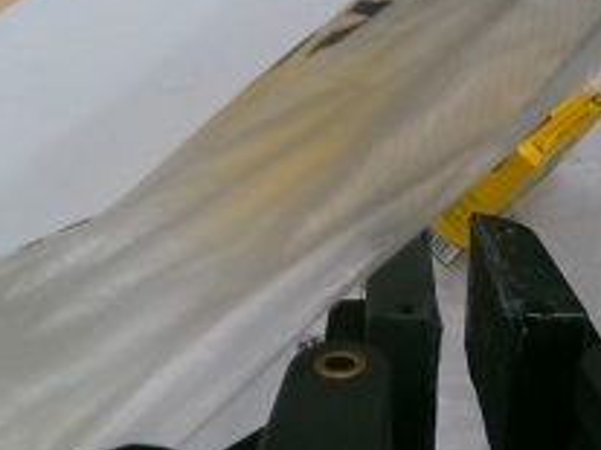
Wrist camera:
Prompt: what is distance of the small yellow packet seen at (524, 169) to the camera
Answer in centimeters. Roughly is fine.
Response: 26 cm.

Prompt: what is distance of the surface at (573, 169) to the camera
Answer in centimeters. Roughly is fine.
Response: 38 cm.

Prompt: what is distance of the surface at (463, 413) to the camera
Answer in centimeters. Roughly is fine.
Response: 31 cm.

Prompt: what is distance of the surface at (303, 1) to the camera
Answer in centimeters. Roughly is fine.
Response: 42 cm.

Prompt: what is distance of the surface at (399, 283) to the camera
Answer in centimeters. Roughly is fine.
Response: 9 cm.

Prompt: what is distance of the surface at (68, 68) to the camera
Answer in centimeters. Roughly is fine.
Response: 37 cm.

